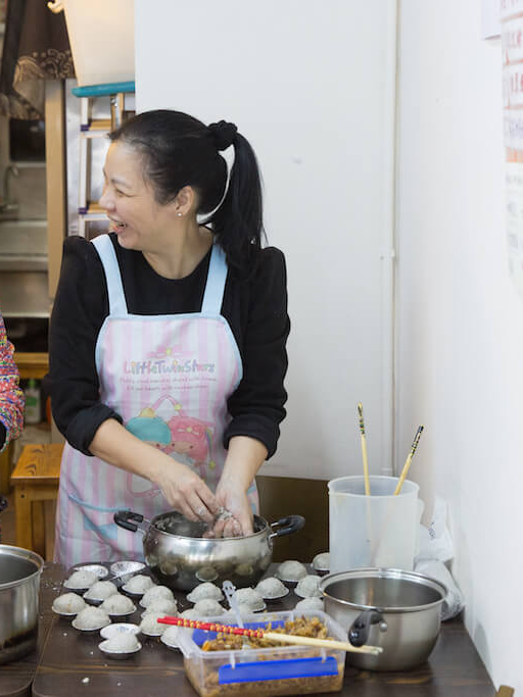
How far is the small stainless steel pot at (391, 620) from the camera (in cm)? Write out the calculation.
Edge pixels: (322, 602), (446, 602)
Real size ≈ 17.1 cm
Size in pixels = 446 - 322 = 124 px
Focal length ≈ 1040 px
Depth = focal length × real size / size in pixels = 1040 × 17.1 / 124 = 143.4 cm
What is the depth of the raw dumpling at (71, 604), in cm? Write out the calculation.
Edge pixels: (52, 605), (87, 605)
Real size ≈ 5.5 cm
Size in pixels = 87 - 52 = 35 px
Depth = focal length × real size / size in pixels = 1040 × 5.5 / 35 = 163.4 cm
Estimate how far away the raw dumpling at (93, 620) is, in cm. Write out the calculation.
Edge pixels: (71, 622), (110, 622)
Real size ≈ 6.0 cm
Size in pixels = 110 - 71 = 39 px
Depth = focal length × real size / size in pixels = 1040 × 6.0 / 39 = 160.0 cm
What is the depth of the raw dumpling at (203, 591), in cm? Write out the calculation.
Edge pixels: (186, 596), (223, 594)
Real size ≈ 5.9 cm
Size in pixels = √((223 - 186)² + (596 - 594)²) = 37 px
Depth = focal length × real size / size in pixels = 1040 × 5.9 / 37 = 165.8 cm
